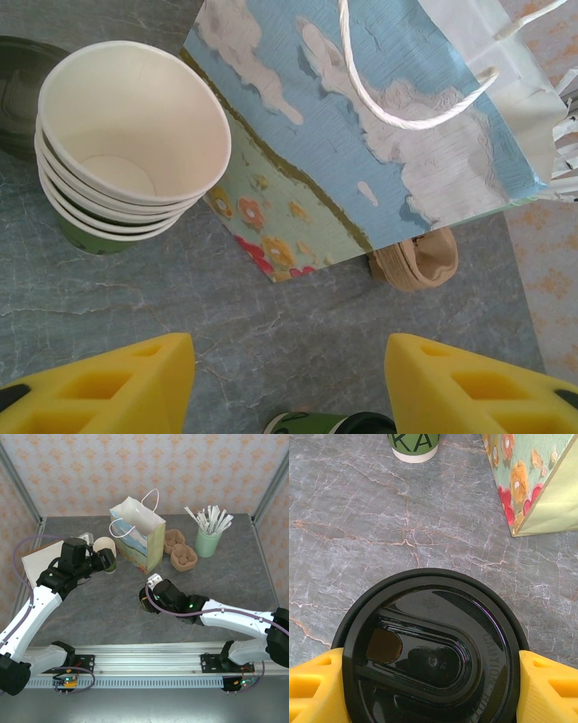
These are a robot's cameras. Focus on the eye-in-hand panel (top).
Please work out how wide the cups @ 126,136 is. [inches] 4.3 inches
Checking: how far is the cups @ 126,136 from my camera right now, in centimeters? 24.2 centimeters
